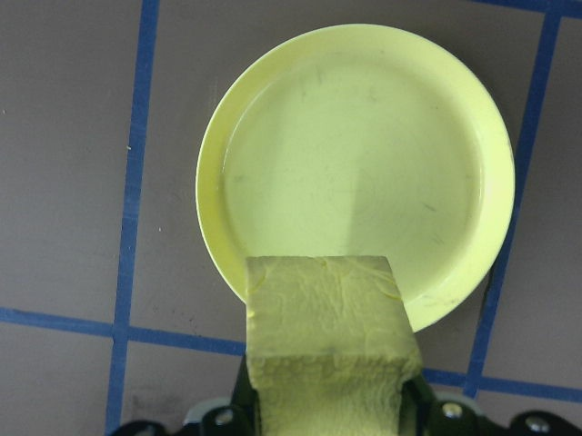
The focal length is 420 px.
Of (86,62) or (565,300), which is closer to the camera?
(86,62)

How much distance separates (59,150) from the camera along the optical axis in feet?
0.855

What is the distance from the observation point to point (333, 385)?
5.05 inches

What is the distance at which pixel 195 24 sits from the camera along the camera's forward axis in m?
0.248

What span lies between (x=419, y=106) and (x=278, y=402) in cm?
19.1

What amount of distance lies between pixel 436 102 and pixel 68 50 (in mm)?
221

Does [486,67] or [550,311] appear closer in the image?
[486,67]

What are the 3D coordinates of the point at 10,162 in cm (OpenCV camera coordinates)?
(-17.8, -3.5, 26.2)

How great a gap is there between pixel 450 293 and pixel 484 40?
153mm

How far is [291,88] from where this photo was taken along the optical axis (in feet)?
0.817

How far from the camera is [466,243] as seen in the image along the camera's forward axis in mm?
260

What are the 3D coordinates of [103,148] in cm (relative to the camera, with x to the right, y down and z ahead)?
(-11.8, -4.3, 26.0)

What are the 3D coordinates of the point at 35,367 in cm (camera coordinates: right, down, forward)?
(-17.6, 10.2, 28.3)

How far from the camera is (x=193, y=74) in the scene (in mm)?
252

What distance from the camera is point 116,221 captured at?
0.267 meters

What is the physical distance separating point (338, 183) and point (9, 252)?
217 millimetres

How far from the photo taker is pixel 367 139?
0.255 meters

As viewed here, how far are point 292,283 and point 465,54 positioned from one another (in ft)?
0.612

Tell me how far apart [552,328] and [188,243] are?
245 mm

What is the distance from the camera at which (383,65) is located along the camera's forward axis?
245 mm

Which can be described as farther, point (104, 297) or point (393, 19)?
point (104, 297)
